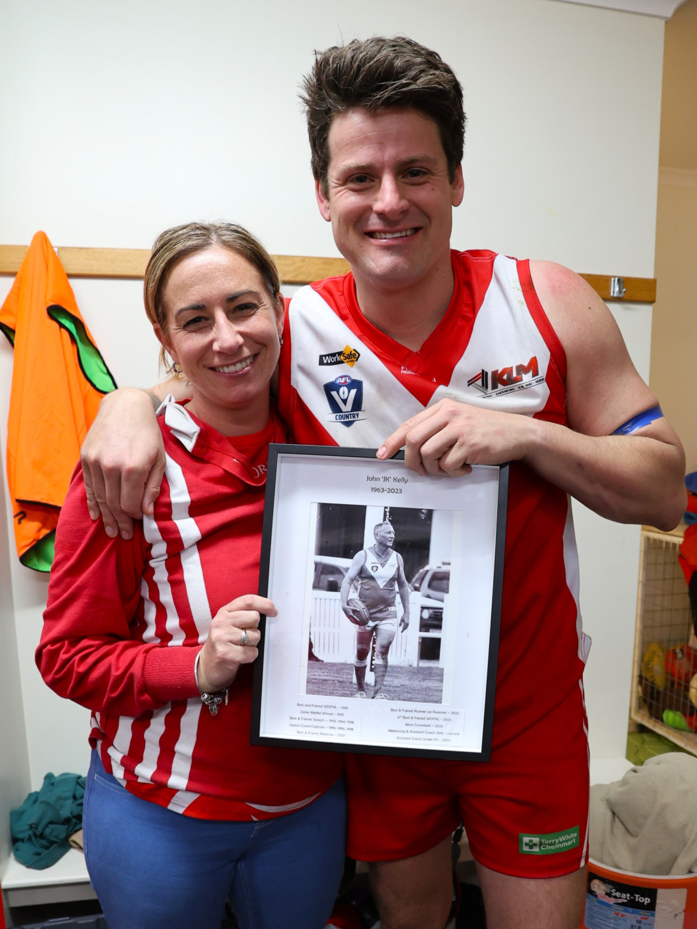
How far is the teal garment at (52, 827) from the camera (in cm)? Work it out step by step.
Endpoints: (48, 773), (47, 867)
Physical size: about 28.7 cm
Size in the image = sqrt((48 - 47)^2 + (867 - 773)^2) = 94 px
Focal length: about 670 px
Depth = focal length * physical size / size in the image = 670 * 28.7 / 94 = 204.6 cm
